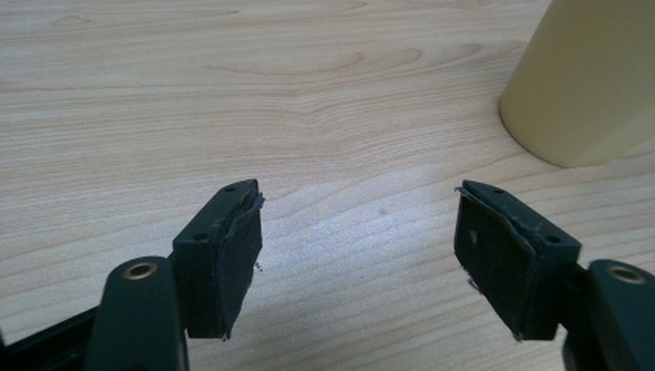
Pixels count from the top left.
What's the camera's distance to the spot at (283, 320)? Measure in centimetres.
Around 13cm
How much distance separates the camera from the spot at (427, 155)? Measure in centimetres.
Around 18cm
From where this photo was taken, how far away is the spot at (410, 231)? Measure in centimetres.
Around 16cm
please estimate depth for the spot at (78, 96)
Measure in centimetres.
Around 18cm
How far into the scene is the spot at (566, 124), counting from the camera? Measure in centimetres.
Around 17cm
